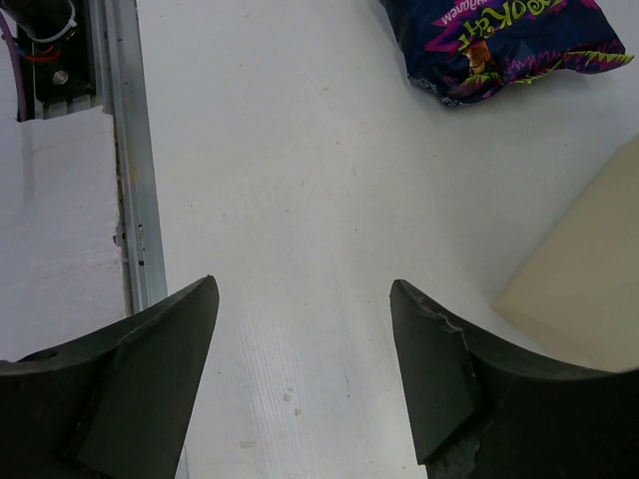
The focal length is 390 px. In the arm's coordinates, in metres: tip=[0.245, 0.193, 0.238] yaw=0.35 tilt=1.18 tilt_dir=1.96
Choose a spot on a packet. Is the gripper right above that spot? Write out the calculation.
Packet: at (466, 49)
Where the gripper would land: (331, 331)
Error right in the image ~ 0.127 m
Error up in the image ~ 0.251 m
Image right, in the arm's axes = (cos(yaw), sin(yaw)) = (cos(0.35), sin(0.35)) = (0.939, 0.343)
Image up, in the arm's axes = (-sin(yaw), cos(yaw)) = (-0.343, 0.939)
Move = error right * image right + error up * image up = 0.127 * (0.939, 0.343) + 0.251 * (-0.343, 0.939) = (0.033, 0.279) m
New position = tip + move = (0.245, 0.193) + (0.033, 0.279) = (0.278, 0.472) m
Distance to move = sqrt(0.033**2 + 0.279**2) = 0.281 m
Lined up (within 0.02 m)? 0.281 >= 0.02, so no
